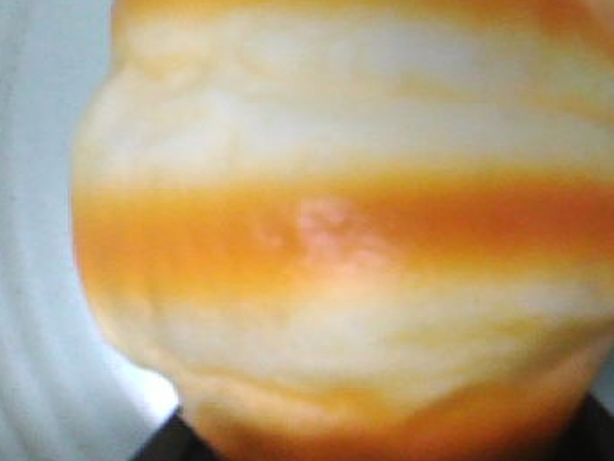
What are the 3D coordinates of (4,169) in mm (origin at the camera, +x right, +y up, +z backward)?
(-49, 10, -146)

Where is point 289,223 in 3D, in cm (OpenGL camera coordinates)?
(-0.2, 0.1, -7.9)

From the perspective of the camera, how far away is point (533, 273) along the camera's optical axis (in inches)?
3.16

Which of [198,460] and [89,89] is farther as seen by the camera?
[89,89]

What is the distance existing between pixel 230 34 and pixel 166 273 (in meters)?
0.024

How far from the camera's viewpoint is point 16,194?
147mm

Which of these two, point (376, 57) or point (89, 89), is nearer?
point (376, 57)

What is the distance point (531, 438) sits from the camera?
9.5 centimetres

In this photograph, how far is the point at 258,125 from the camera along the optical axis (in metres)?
0.081

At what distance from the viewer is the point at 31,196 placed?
14.7 cm

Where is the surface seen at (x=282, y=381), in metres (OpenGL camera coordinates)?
(-0.002, -0.014, -0.083)

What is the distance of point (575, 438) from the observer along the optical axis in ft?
0.309

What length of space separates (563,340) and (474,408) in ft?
0.036

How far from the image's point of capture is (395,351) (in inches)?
3.12

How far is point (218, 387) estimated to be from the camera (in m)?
0.089

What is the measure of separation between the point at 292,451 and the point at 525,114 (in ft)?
0.132

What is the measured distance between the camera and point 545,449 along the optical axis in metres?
0.096

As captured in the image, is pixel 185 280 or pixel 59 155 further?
pixel 59 155

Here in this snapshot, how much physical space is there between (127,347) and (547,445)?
0.047m
